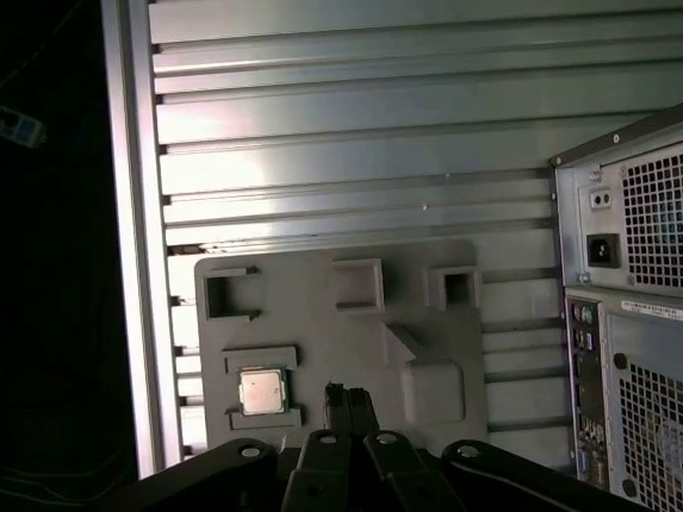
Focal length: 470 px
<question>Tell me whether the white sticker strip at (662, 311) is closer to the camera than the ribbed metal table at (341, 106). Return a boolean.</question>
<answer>true</answer>
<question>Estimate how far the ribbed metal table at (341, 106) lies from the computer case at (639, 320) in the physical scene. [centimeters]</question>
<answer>approx. 25.1 cm</answer>
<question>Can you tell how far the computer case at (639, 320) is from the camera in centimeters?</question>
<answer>approx. 28.2 cm</answer>
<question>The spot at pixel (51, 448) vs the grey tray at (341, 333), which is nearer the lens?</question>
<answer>the grey tray at (341, 333)</answer>
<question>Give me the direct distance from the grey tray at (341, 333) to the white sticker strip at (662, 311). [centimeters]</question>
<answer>approx. 20.6 cm</answer>
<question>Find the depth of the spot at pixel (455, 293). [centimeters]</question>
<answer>approx. 35.8 cm</answer>
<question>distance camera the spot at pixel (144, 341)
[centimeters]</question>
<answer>approx. 36.7 cm</answer>
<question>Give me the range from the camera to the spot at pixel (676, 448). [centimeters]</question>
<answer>approx. 26.2 cm</answer>
